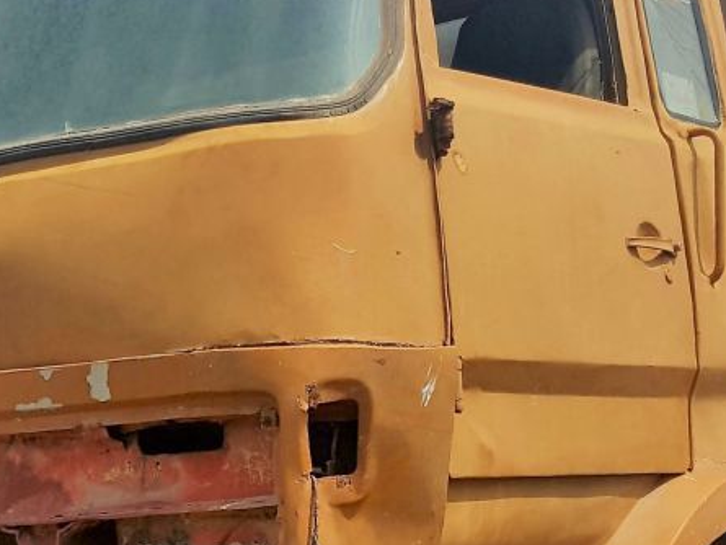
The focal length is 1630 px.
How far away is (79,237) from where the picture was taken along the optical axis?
10.0 ft

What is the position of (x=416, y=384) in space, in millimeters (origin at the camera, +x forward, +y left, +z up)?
(3020, -99, -206)

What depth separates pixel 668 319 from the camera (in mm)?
3726

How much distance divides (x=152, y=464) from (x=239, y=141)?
0.60 m

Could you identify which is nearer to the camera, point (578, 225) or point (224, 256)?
point (224, 256)

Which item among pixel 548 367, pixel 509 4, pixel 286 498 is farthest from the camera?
pixel 509 4

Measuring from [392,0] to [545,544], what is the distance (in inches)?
47.0

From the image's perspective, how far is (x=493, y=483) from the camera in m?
3.31

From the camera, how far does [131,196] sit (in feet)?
9.92

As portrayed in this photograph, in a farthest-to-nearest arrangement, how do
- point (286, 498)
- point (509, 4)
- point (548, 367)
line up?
point (509, 4)
point (548, 367)
point (286, 498)

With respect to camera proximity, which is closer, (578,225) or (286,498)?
(286,498)

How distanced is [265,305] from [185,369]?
0.58 feet

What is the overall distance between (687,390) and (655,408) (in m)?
0.14

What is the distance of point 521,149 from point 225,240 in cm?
77

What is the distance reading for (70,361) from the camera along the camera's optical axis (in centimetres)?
304

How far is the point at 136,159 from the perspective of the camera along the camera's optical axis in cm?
305

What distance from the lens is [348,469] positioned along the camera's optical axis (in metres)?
3.01

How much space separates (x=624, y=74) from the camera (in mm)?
3864

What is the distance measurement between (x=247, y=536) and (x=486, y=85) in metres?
1.09

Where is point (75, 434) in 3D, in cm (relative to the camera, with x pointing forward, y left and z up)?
(306, 53, -30)

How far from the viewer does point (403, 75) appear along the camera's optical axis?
316 cm

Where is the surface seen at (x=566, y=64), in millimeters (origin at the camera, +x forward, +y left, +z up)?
(3885, -488, 498)

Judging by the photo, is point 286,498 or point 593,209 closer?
point 286,498
